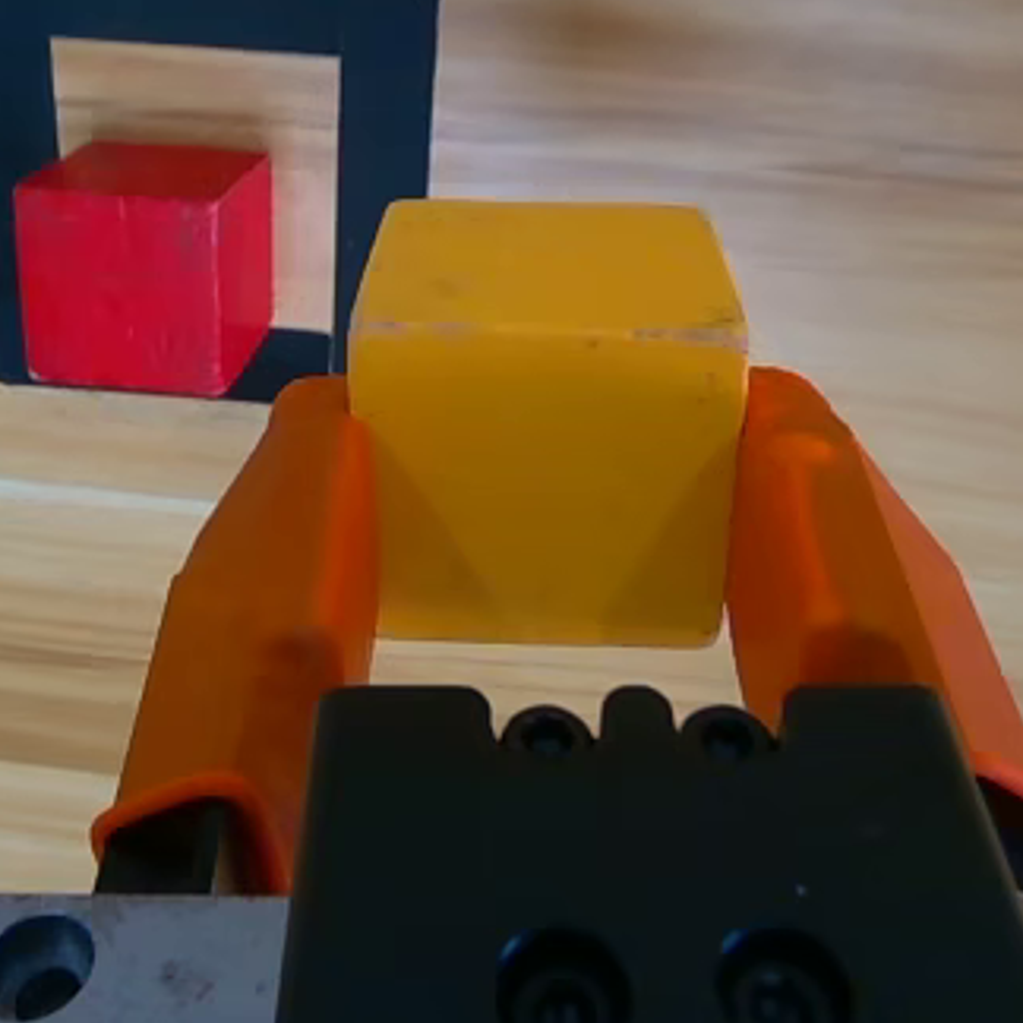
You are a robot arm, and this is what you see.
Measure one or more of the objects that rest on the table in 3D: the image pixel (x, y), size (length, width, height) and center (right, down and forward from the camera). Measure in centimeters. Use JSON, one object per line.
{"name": "red cube", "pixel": [143, 266], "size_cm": [4.3, 4.2, 4.2], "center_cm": [-7.2, -5.3, 25.0]}

